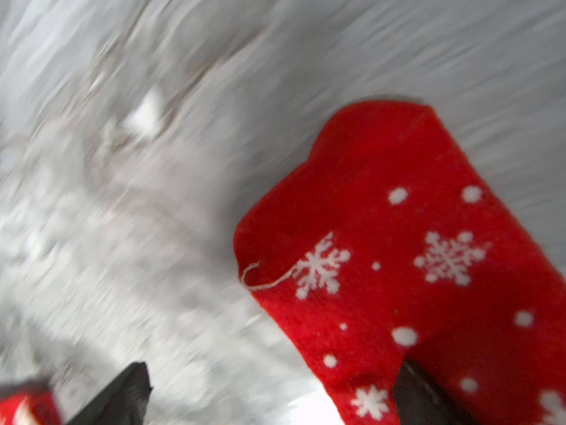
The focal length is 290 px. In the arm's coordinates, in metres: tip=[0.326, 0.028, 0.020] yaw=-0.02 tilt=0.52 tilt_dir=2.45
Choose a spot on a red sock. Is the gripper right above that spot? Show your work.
Red sock: pixel (390, 265)
Going straight down, the gripper lands at: (292, 359)
Error right in the image ≈ 0.032 m
Error up in the image ≈ 0.039 m
Image right, in the arm's axes = (cos(yaw), sin(yaw)) = (cos(-0.02), sin(-0.02)) = (1.000, -0.020)
Image up, in the arm's axes = (-sin(yaw), cos(yaw)) = (0.020, 1.000)
Move = error right × image right + error up × image up = 0.032 × (1.000, -0.020) + 0.039 × (0.020, 1.000) = (0.033, 0.038) m
Goal = tip + move = (0.326, 0.028) + (0.033, 0.038) = (0.359, 0.066) m
Length of the move = √(0.033² + 0.038²) = 0.050 m
Lined up (within 0.02 m)? 0.050 ≥ 0.02, so no
